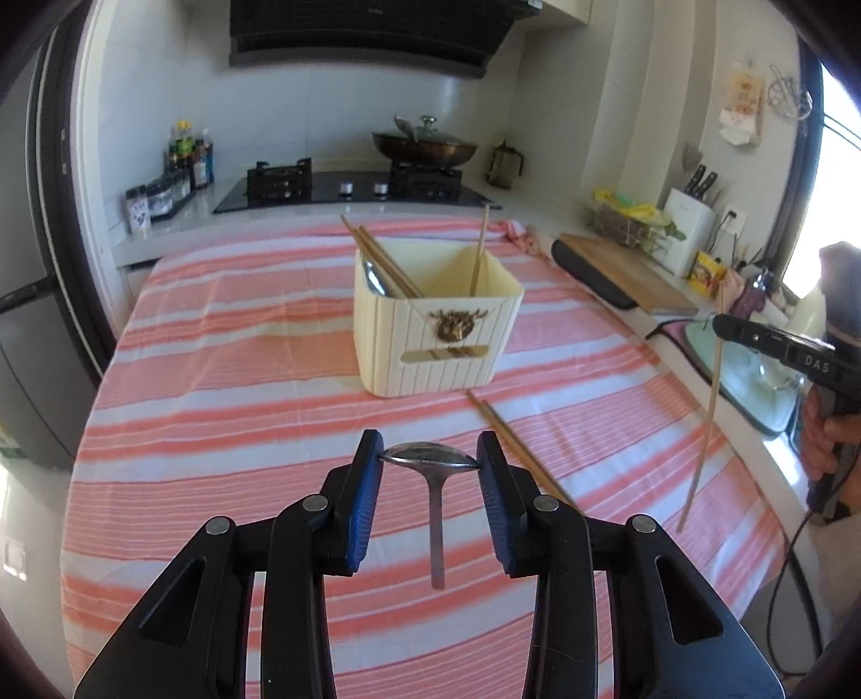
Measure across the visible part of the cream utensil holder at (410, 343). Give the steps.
Actual span ≈ 18.0 cm
Opposite edges: (438, 241), (438, 391)
Span in pixels = 391 - 241 = 150 px
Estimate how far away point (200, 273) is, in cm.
49.0
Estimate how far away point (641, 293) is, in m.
0.53
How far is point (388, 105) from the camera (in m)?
0.94
